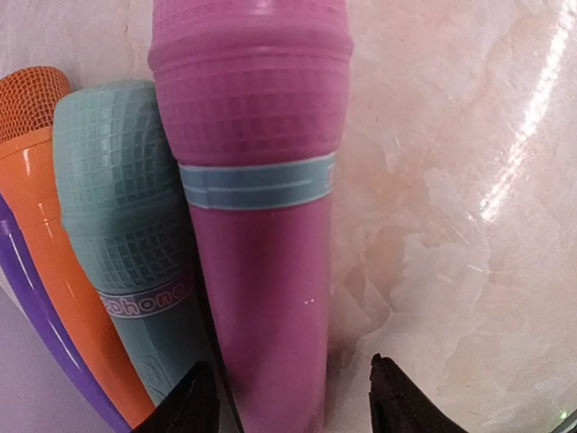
[INFO] the pink mic located at column 257, row 180 camera depth: 2.5 in
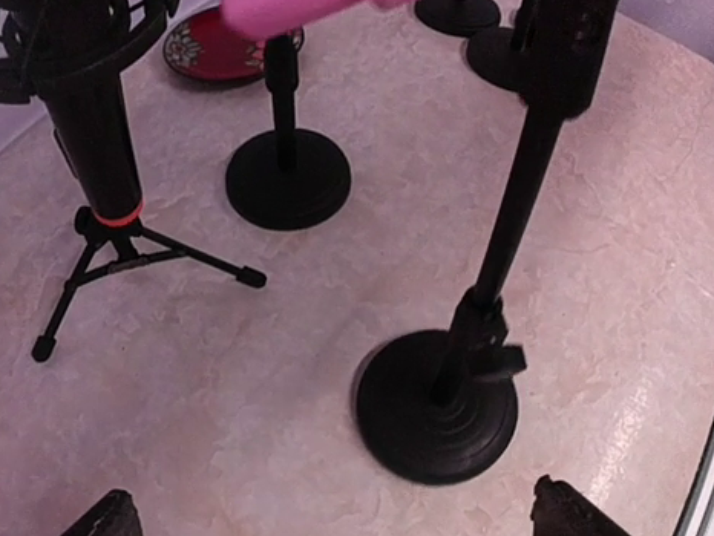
[INFO] the round-based stand located at column 504, row 238 camera depth: 7.8 in
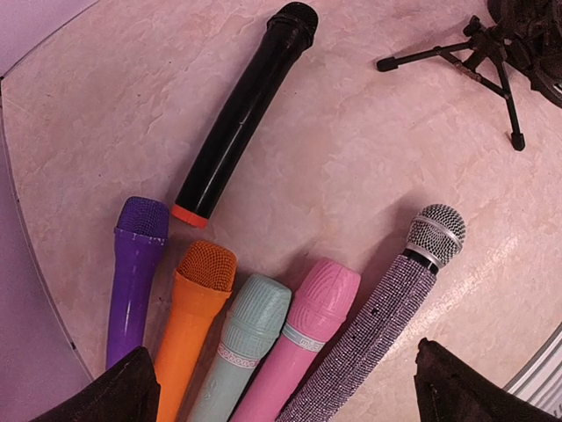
[INFO] the purple mic located at column 136, row 264 camera depth: 9.0 in
